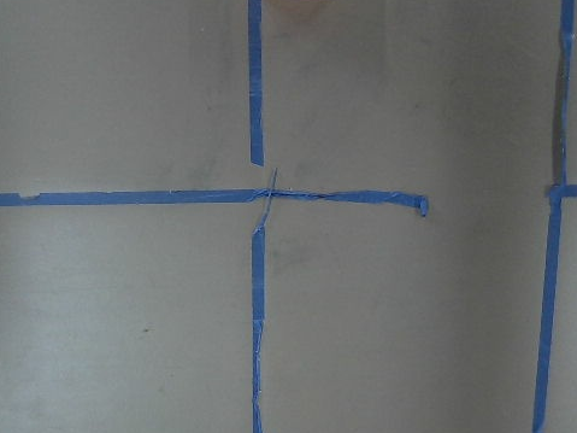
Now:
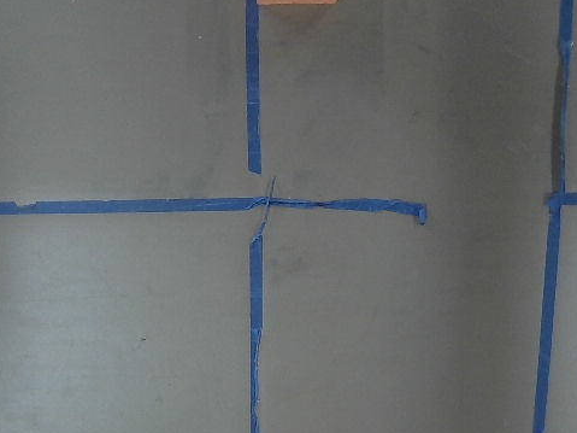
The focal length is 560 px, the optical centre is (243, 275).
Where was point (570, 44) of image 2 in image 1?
[571, 36]
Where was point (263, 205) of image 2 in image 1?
[265, 197]
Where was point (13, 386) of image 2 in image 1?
[17, 376]
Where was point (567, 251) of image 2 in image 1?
[568, 243]
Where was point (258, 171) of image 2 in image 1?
[260, 163]
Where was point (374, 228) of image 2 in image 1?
[375, 220]
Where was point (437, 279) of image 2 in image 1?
[438, 270]
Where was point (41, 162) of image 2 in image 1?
[45, 153]
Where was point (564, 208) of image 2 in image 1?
[565, 200]
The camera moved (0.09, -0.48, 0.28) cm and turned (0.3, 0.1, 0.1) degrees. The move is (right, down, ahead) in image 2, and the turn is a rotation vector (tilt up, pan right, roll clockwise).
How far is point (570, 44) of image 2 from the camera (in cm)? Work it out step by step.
In image 1: (571, 36)
Lens distortion: small
Corrected for the turn = (571, 36) rotated by (-0.3, -0.1, -0.1) degrees = (569, 39)
Disparity in y = 39 - 44 = -5 px, too small to triangulate
Estimated depth ≈ 42.2 cm
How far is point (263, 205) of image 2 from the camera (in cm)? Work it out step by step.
In image 1: (265, 197)
Lens distortion: small
Corrected for the turn = (265, 197) rotated by (-0.3, -0.1, -0.1) degrees = (264, 200)
Disparity in y = 200 - 205 = -5 px, too small to triangulate
Estimated depth ≈ 44.1 cm
